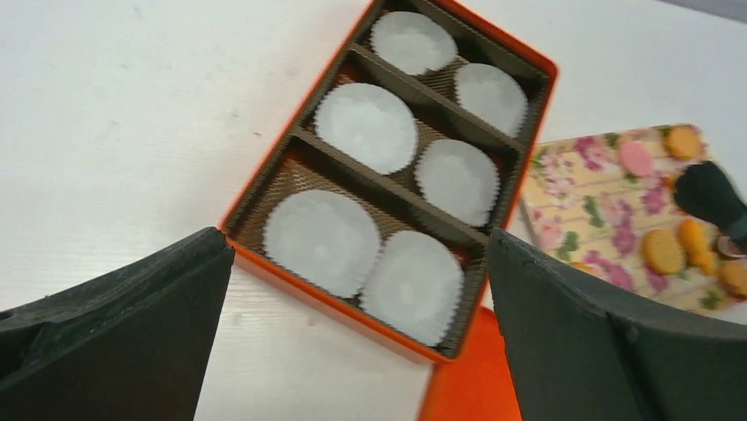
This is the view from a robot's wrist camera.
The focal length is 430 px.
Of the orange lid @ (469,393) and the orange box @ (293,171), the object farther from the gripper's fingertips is the orange lid.
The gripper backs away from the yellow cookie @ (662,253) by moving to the left.
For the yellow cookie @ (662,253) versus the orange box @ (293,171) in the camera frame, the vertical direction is down.
